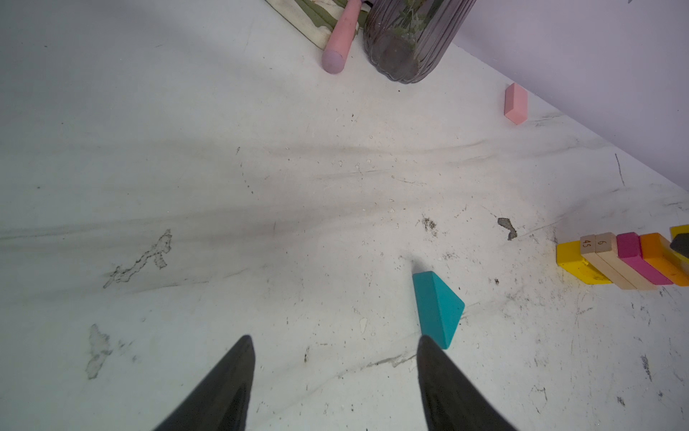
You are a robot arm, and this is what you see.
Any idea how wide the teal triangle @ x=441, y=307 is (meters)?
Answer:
0.039
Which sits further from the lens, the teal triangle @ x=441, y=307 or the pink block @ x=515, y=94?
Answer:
pink block
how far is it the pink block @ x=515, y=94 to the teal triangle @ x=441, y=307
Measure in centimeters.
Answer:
35.8
